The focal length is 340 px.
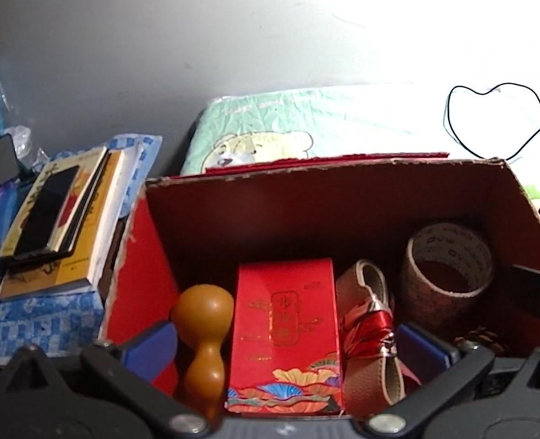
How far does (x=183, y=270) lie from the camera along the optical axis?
1.012 ft

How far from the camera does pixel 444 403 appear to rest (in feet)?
0.198

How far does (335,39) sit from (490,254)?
43.0 centimetres

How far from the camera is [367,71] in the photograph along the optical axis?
54.8cm

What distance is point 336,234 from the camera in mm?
284

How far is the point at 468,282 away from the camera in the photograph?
289 millimetres

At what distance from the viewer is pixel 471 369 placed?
7.2 cm

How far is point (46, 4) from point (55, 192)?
35.3 cm

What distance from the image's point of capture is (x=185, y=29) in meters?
0.495

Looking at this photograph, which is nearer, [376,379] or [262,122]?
[376,379]

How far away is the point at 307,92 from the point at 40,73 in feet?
1.735

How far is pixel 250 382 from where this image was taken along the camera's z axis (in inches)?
8.63

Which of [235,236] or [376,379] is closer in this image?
[376,379]

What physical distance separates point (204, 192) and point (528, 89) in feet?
2.291

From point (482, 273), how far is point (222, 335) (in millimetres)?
231

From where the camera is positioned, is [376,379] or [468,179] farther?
[468,179]

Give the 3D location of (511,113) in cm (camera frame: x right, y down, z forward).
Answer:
(43.8, -20.4, 48.8)

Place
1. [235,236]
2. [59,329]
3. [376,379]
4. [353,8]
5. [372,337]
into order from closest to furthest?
[376,379]
[372,337]
[235,236]
[59,329]
[353,8]

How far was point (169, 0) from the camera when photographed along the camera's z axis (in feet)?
1.487

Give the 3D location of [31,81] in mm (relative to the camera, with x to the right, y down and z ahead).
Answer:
(-483, -286, 522)

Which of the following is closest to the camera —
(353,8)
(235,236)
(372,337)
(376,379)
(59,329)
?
(376,379)

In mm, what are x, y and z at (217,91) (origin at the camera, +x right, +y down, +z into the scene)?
(-97, -233, 586)

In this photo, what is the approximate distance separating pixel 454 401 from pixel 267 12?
1.845 ft
